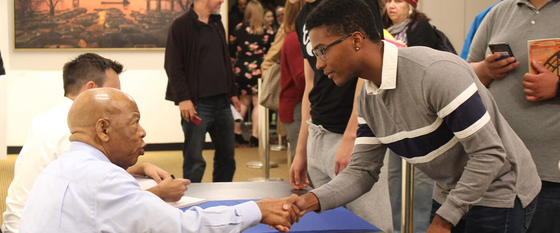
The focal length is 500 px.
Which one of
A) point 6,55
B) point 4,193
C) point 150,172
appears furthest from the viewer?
point 6,55

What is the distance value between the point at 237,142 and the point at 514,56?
5.81 meters

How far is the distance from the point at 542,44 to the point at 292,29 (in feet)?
4.94

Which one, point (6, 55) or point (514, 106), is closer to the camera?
point (514, 106)

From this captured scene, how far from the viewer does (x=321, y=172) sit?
7.59 feet

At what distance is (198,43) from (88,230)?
2647mm

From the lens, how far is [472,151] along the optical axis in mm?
1370

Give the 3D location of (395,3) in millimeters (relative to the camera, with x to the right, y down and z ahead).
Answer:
(765, -746, 3320)

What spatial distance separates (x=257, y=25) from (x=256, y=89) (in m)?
0.79

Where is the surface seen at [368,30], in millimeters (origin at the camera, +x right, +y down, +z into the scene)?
(273, -266, 1549)

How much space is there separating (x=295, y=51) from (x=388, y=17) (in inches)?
34.6

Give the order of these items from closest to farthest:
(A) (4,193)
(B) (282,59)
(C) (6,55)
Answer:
(B) (282,59), (A) (4,193), (C) (6,55)

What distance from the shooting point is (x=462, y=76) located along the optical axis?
1354 millimetres

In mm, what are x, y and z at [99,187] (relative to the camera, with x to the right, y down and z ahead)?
(-435, 172, 1211)

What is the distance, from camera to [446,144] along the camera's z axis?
1489mm

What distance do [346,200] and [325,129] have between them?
55 cm

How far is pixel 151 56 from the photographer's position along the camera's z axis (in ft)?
22.4

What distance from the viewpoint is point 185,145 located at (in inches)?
145

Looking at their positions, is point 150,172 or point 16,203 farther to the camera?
point 150,172

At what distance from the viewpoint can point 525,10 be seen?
2.04m

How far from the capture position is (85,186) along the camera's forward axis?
1.22m

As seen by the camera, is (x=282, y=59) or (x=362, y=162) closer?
(x=362, y=162)

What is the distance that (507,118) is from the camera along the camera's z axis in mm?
2027
